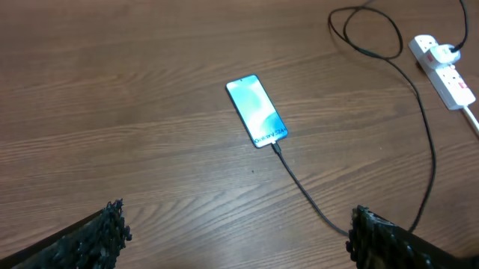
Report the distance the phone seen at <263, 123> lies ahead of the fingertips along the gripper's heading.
about 384 millimetres
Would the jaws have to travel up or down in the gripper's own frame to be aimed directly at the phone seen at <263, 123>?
down
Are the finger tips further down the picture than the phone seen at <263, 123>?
yes
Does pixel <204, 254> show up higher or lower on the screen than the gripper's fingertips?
lower
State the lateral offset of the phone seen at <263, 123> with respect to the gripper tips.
right: 48 millimetres
